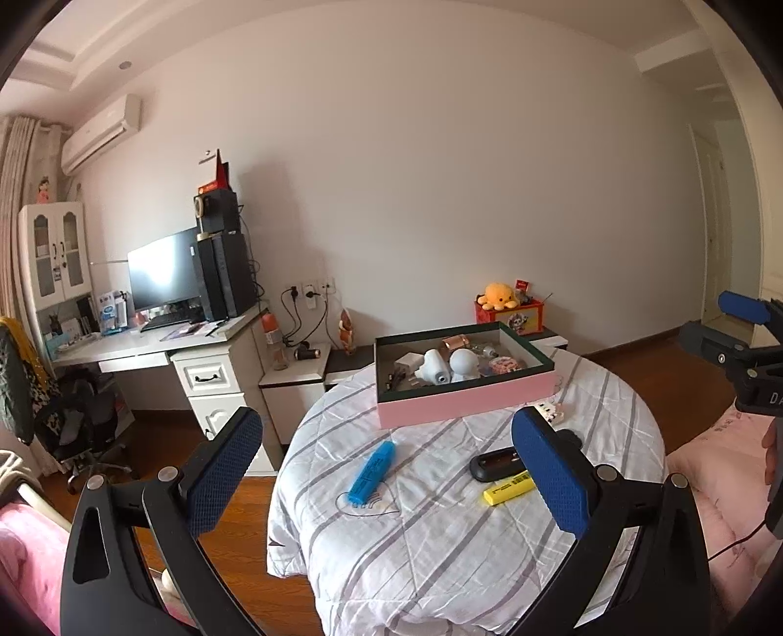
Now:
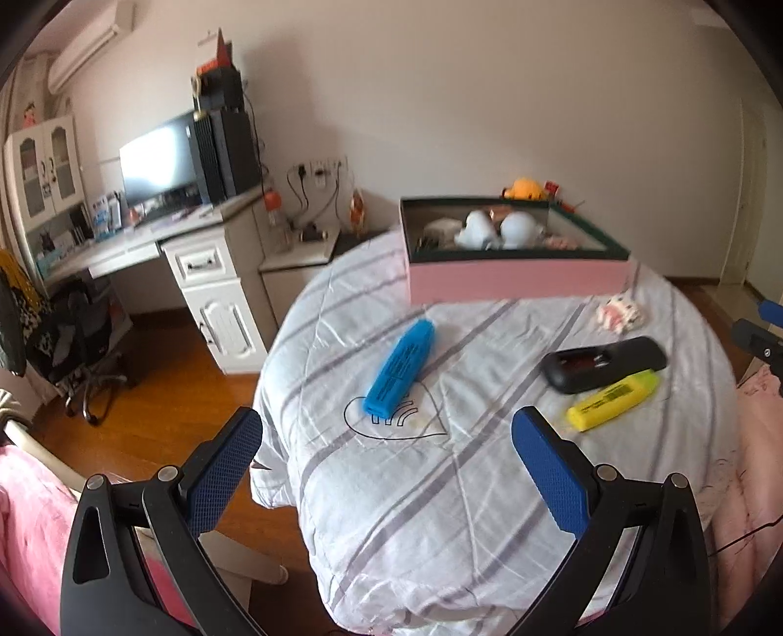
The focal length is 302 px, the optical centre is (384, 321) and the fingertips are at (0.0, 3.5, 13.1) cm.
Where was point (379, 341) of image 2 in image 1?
[358, 456]
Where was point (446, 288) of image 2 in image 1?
[405, 416]
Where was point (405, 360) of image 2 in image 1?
[374, 469]
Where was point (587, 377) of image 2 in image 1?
[503, 469]
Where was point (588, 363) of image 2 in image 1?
[507, 459]
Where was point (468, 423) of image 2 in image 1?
[413, 505]
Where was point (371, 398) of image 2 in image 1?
[352, 493]
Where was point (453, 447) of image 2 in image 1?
[403, 519]
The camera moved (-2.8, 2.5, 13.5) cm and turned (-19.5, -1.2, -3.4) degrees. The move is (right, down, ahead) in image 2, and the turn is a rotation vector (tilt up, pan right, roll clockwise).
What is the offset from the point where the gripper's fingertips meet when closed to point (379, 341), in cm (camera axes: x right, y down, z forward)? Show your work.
In image 1: (358, 456)
Lens distortion: too large to triangulate
Estimated depth ≈ 26.5 cm
Right of the camera = (x - centre x) * depth / focal length = (379 - 384) * 26.5 / 302 = -0.4 cm
Down from the camera = (y - centre y) * depth / focal length = (341 - 321) * 26.5 / 302 = 1.8 cm
Offset = (right, down, depth) - fingertips = (-0.4, 1.8, 26.5) - (0.0, 3.5, 13.1) = (-0.4, -1.7, 13.4) cm
If I closed now, would that point be between the fingertips? no
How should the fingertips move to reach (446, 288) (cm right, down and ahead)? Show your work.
In image 1: (405, 416)
Lens distortion: small
Corrected for the turn = (405, 416) rotated by (19.5, 1.2, 3.4) degrees = (408, 312)
Parallax in x = 408 - 446 = -38 px
Pixels from centre = 408 - 384 = 24 px
Depth = (focal length * move right - pixels from centre * move ahead) / parallax = (302 * (-2.8) - 24 * 13.5) / (-38) = (-845.6 - 324) / (-38) = -1169.6 / (-38) = 30.8 cm
Right of the camera = (x - centre x) * depth / focal length = (446 - 384) * 30.8 / 302 = 6.3 cm
Down from the camera = (y - centre y) * depth / focal length = (288 - 321) * 30.8 / 302 = -3.4 cm
Offset = (right, down, depth) - fingertips = (6.3, -3.4, 30.8) - (0.0, 3.5, 13.1) = (6.3, -6.9, 17.7) cm
If I closed now, would that point be between the fingertips? no
